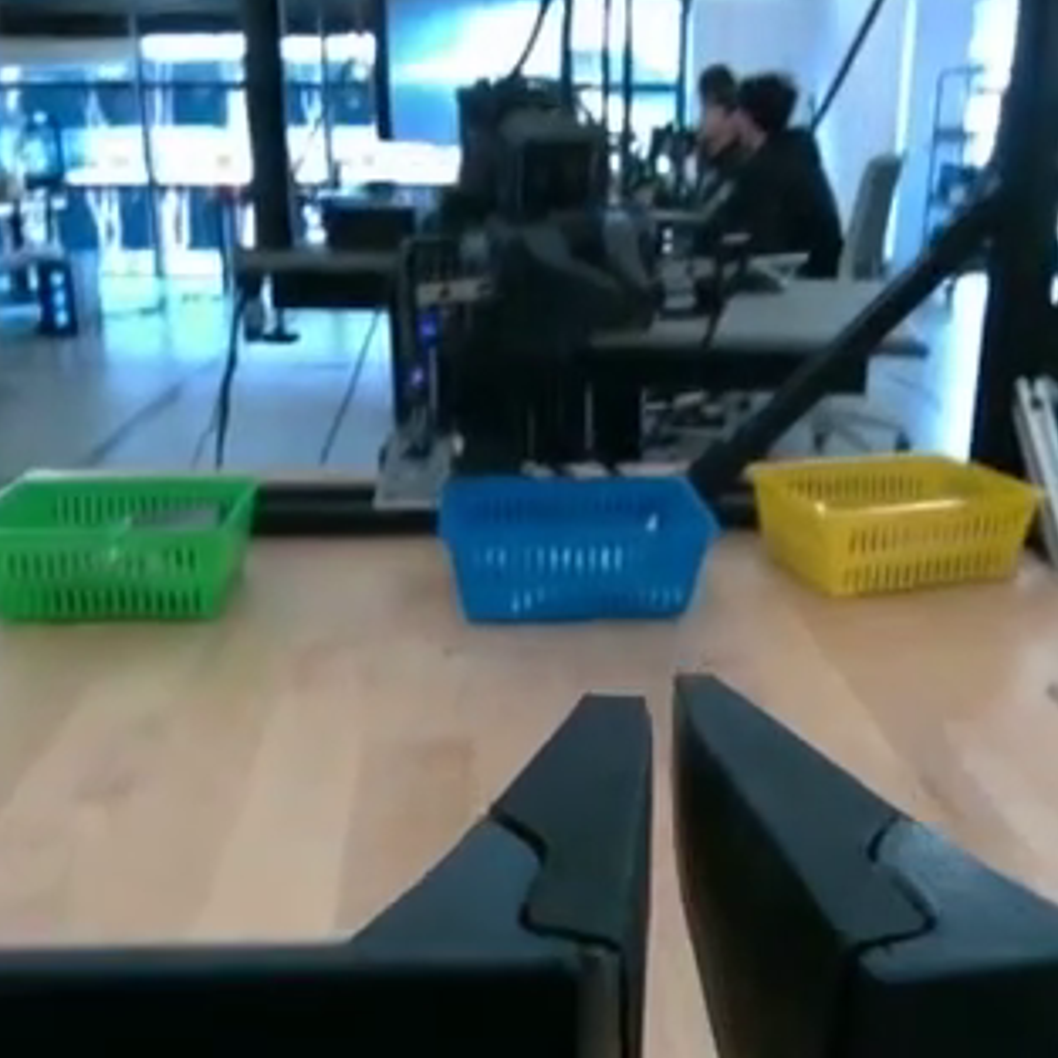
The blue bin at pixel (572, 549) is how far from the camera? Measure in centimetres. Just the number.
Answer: 59.2
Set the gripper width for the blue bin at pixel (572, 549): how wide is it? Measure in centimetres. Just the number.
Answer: 14.1
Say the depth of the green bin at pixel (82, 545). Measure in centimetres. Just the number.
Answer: 60.2
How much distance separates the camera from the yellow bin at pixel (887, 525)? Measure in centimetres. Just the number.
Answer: 63.0
